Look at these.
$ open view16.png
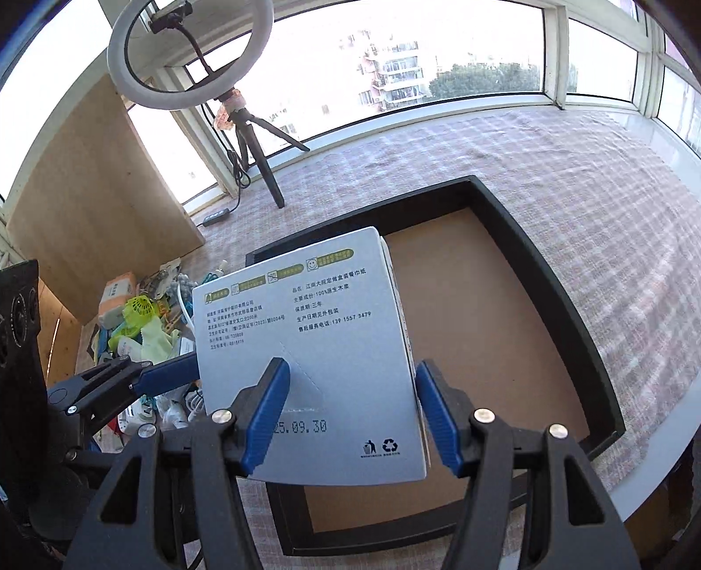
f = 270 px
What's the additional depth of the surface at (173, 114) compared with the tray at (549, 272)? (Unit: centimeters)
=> about 12.6 centimeters
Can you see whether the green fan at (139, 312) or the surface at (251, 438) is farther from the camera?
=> the green fan at (139, 312)
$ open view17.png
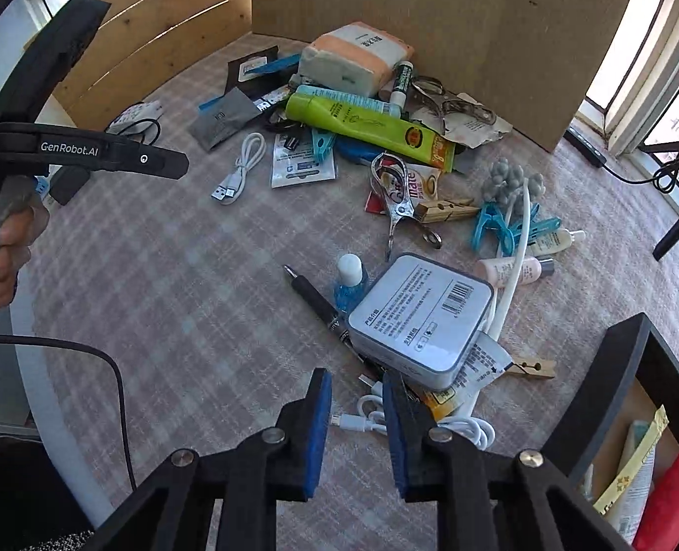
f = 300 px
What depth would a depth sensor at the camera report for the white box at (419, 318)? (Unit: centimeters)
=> about 15.6 centimeters
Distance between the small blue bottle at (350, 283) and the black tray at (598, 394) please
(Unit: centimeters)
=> about 18.2 centimeters
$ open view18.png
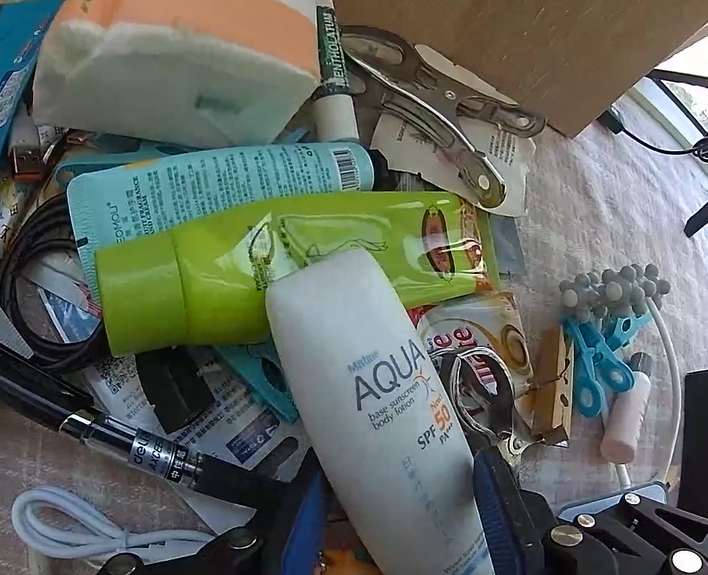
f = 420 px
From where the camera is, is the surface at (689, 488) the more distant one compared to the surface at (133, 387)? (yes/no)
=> yes
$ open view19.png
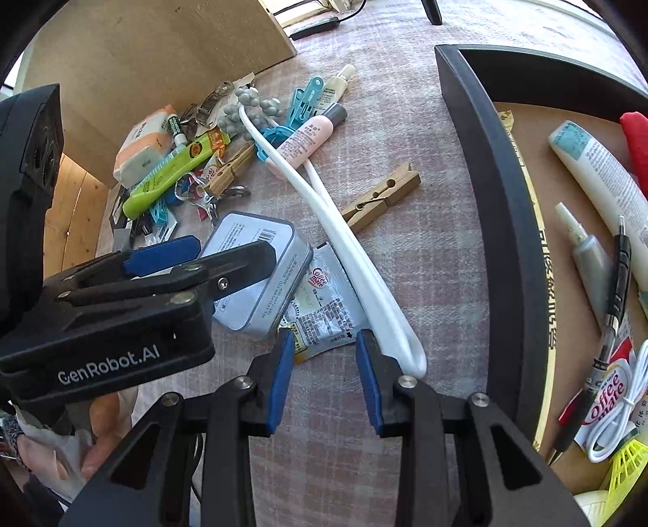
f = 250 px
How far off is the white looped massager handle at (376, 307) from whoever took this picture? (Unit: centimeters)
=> about 11.1 centimeters
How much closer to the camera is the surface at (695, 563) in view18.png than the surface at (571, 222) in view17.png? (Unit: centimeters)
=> 16.9 centimeters
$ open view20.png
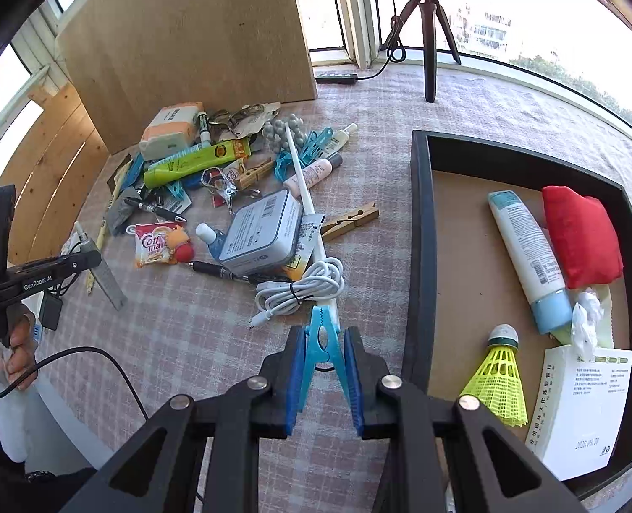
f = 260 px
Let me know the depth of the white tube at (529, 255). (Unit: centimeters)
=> about 16.0 centimeters
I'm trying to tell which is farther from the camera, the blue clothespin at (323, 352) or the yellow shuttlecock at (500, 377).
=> the yellow shuttlecock
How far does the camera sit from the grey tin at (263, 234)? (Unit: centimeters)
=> about 19.5 centimeters
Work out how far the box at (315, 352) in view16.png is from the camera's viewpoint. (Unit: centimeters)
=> about 11.5 centimeters
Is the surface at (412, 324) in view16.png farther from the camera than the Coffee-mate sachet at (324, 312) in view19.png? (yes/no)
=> yes
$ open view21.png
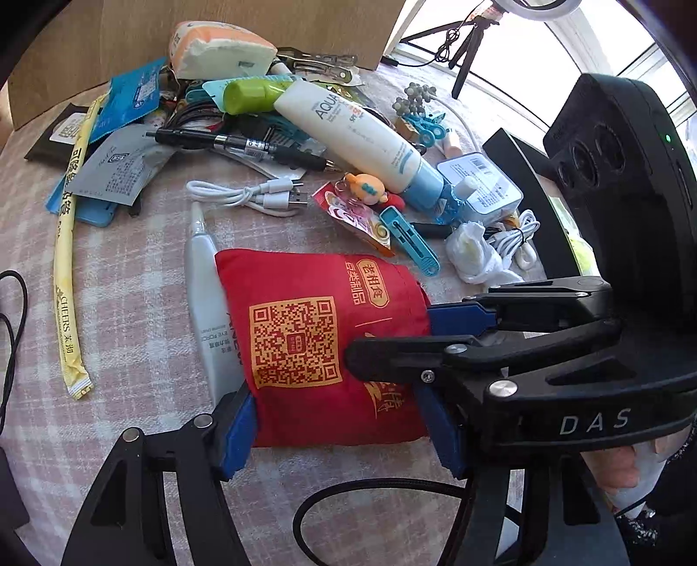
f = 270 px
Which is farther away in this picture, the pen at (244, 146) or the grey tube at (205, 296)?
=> the pen
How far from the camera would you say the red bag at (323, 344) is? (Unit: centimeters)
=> about 10.7 centimeters
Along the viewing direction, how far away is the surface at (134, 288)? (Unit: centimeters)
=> about 11.6 centimeters
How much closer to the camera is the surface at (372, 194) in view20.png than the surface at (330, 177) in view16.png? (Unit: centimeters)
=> 21.0 centimeters
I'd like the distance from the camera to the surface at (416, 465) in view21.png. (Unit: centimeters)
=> about 14.2 centimeters
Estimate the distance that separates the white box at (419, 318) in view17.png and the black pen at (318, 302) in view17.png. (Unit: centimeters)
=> about 7.0 centimeters
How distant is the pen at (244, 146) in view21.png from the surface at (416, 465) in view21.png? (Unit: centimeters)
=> about 23.2 centimeters
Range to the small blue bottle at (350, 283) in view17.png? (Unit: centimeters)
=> about 16.6 centimeters
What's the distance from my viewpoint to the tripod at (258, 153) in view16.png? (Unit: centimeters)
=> about 38.8 centimeters
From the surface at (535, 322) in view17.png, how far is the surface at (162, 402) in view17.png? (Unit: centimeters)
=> about 28.4 centimeters
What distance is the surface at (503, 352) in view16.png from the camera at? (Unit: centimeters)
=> about 23.1 centimeters
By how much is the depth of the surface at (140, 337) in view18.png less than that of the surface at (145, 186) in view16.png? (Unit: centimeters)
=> 26.5 centimeters
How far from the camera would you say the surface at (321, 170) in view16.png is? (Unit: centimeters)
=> about 47.5 centimeters
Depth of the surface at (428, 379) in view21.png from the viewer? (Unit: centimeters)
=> about 8.5 centimeters
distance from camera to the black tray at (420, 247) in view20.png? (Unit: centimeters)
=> about 16.9 centimeters
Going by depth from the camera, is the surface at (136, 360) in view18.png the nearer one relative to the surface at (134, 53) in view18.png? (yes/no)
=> no
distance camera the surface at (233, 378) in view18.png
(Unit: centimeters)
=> about 12.0 centimeters
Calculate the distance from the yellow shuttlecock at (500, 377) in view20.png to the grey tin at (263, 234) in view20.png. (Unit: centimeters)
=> about 20.0 centimeters
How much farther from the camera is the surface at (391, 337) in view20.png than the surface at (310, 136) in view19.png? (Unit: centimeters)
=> 4.1 centimeters
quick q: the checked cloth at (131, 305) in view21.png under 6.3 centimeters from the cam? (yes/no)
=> no
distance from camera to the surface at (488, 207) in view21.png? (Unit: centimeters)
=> about 18.6 centimeters
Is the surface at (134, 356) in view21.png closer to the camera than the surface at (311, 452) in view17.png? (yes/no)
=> no
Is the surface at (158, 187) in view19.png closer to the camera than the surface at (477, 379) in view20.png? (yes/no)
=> no
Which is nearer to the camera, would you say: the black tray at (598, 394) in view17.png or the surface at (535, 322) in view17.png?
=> the black tray at (598, 394) in view17.png
